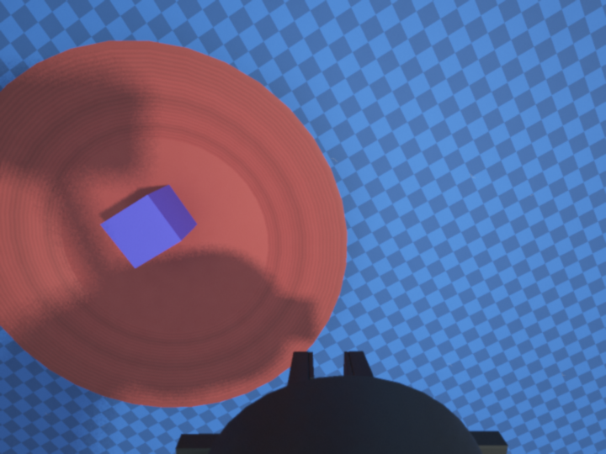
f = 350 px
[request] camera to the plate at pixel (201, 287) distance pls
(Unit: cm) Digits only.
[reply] 21.7
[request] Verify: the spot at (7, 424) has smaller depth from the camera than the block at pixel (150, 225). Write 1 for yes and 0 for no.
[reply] 0
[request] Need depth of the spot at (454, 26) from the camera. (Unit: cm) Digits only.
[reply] 18.2
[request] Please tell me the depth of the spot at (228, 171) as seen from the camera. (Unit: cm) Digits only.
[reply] 19.7
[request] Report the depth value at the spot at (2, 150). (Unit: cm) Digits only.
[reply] 18.1
